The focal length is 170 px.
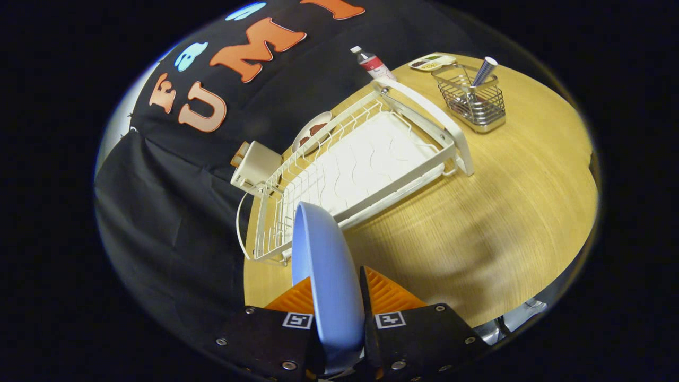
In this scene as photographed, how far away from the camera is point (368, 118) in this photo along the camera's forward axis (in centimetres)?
39.6

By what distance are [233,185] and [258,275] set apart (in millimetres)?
646

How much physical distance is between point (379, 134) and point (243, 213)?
2.716 ft

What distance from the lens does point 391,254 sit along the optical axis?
0.689 ft

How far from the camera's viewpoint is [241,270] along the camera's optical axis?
0.71 m

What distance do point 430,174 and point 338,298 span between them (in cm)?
20.1

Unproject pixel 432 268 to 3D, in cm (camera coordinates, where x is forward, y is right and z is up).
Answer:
(16.3, 9.9, -9.1)

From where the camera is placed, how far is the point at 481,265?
0.12 m

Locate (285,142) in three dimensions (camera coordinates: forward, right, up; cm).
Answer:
(79.1, -29.1, 31.7)

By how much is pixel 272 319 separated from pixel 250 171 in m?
0.53

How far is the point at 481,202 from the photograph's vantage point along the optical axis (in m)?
0.16

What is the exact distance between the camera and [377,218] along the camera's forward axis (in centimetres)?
26.0

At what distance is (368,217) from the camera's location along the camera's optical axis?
0.27 metres

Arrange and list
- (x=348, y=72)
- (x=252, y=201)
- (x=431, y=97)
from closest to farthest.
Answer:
(x=431, y=97)
(x=348, y=72)
(x=252, y=201)

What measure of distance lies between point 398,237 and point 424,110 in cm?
31.6

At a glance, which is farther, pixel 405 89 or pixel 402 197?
pixel 402 197

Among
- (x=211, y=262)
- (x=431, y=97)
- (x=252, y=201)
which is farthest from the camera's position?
(x=252, y=201)

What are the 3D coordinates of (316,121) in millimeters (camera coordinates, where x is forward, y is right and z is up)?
(587, -103, 327)

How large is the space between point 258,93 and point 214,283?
3.374ft

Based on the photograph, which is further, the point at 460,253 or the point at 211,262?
the point at 211,262

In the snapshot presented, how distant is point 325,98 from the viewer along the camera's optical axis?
621mm

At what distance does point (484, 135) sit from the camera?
18.8 cm

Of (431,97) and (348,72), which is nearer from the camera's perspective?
(431,97)
